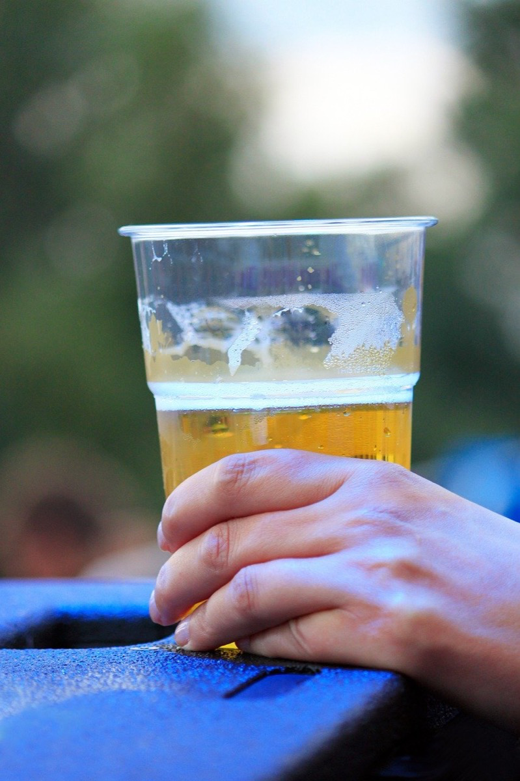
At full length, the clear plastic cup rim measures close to 9.5 cm.
